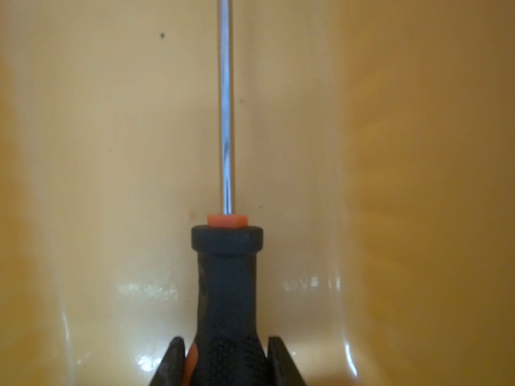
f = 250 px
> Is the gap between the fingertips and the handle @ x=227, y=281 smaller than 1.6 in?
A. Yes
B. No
A
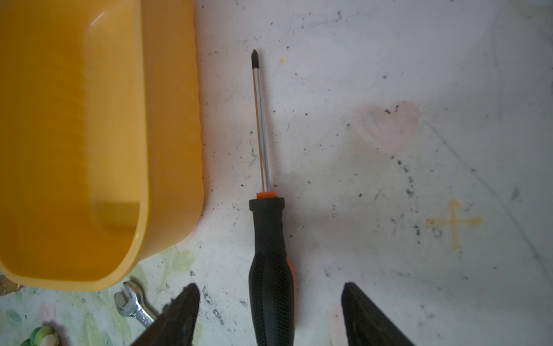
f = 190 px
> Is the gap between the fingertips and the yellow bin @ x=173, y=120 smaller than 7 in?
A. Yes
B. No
A
